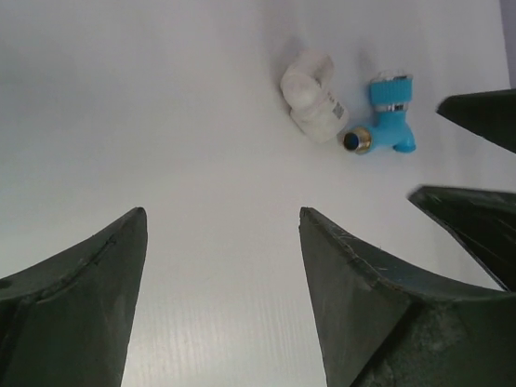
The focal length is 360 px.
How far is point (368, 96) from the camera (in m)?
0.364
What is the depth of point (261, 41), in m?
0.285
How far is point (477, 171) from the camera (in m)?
0.505
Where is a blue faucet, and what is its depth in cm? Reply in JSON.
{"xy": [390, 91], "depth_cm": 33.8}
